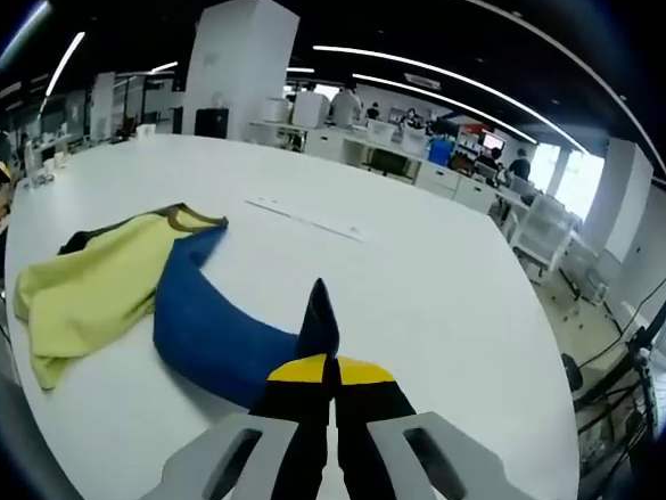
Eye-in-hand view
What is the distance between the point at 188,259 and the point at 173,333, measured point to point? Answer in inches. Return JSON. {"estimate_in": 4.6}
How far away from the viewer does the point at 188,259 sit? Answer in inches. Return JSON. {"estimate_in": 10.8}
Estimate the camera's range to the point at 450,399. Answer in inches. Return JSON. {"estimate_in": 8.1}
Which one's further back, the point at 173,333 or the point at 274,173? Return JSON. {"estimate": "point at 274,173"}
